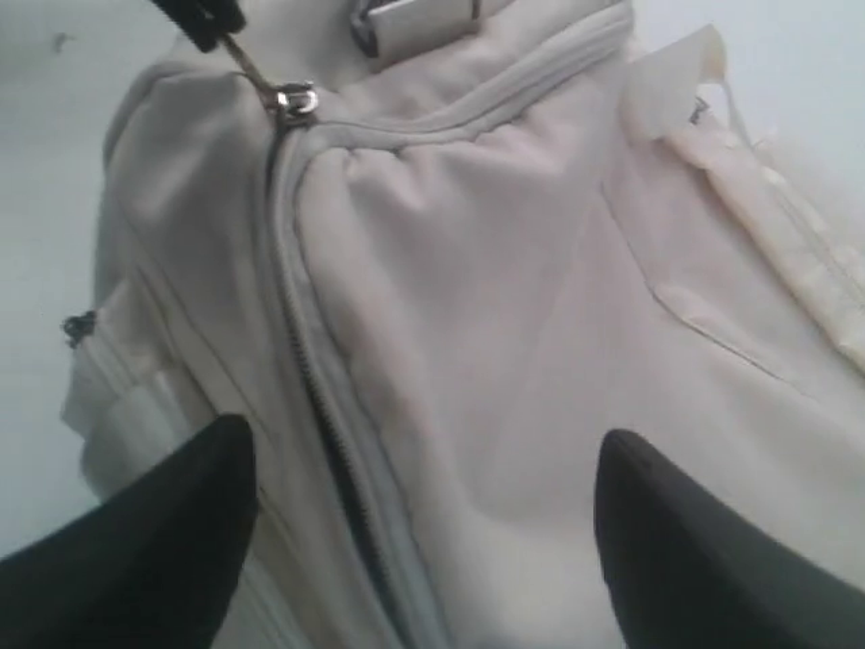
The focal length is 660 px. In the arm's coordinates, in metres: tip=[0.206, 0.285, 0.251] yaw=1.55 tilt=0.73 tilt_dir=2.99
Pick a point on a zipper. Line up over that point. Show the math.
Zipper: pixel (326, 433)
Where the gripper would land: (397, 496)
Error right in the picture ≈ -0.019 m
Error up in the picture ≈ 0.015 m
Picture right, in the arm's axes = (cos(yaw), sin(yaw)) = (cos(1.55), sin(1.55)) = (0.021, 1.000)
Picture up, in the arm's axes = (-sin(yaw), cos(yaw)) = (-1.000, 0.021)
Move = error right × picture right + error up × picture up = -0.019 × (0.021, 1.000) + 0.015 × (-1.000, 0.021) = (-0.015, -0.019) m
Goal = tip + move = (0.206, 0.285) + (-0.015, -0.019) = (0.191, 0.266) m
Length of the move = √((-0.015)² + (-0.019)²) = 0.024 m
Lined up already (within 0.02 m)? 0.024 ≥ 0.02, so no
